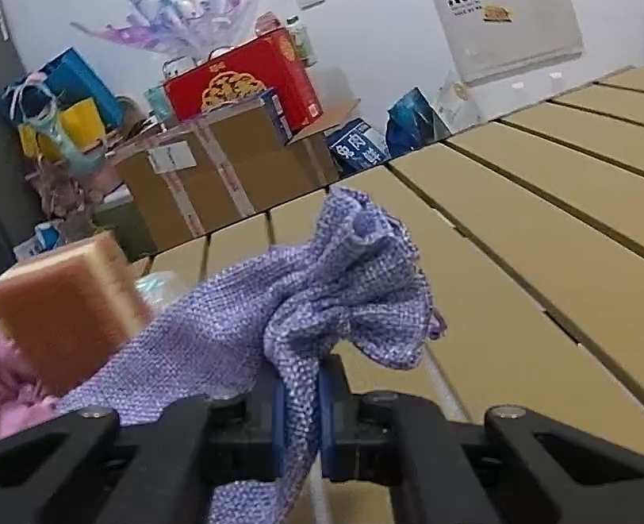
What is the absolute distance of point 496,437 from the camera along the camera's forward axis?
8.6 centimetres

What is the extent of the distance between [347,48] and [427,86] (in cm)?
30.1

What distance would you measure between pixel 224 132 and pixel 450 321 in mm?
1292

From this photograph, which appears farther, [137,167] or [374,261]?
[137,167]

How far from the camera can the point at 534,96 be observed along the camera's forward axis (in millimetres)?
1751

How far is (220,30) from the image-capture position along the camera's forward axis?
1864 mm

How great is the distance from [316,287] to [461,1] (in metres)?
1.857

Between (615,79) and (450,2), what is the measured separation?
1.397 meters

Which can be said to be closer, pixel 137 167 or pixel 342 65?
pixel 137 167

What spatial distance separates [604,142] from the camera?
0.389 metres

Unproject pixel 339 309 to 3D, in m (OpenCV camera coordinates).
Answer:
(0.004, 0.011, 0.136)

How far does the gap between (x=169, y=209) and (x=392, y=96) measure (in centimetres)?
84.3

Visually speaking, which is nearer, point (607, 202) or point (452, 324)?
point (452, 324)

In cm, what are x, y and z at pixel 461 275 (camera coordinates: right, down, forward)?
(7.4, 0.8, 30.7)

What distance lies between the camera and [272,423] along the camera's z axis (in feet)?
0.326

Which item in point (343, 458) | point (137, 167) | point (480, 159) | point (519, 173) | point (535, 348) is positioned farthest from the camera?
point (137, 167)

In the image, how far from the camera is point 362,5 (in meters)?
1.819

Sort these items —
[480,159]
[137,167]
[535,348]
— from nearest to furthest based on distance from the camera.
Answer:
[535,348], [480,159], [137,167]

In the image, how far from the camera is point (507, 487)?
0.259ft

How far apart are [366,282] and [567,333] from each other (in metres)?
0.135

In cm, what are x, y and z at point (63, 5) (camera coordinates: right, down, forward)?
(-102.8, -101.3, 202.9)

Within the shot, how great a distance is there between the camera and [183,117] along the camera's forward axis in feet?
5.485

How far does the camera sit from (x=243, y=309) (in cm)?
15.1
